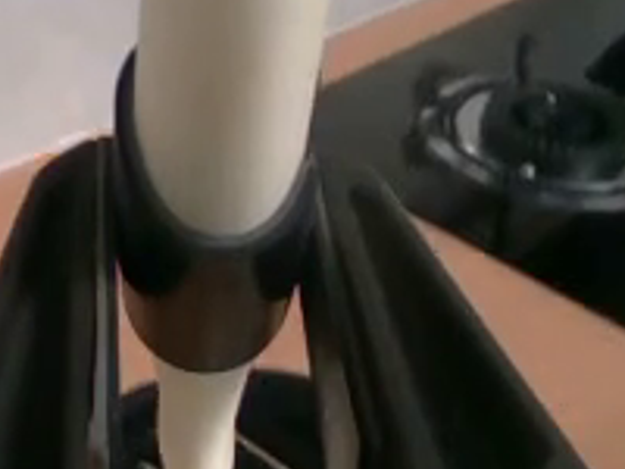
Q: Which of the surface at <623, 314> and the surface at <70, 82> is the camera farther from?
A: The surface at <70, 82>
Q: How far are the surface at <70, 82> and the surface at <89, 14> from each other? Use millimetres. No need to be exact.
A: 59 mm
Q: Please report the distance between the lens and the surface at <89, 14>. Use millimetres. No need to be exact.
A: 807 mm
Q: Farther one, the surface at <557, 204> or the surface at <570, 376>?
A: The surface at <557, 204>
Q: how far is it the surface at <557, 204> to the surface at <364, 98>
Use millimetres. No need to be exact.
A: 197 mm
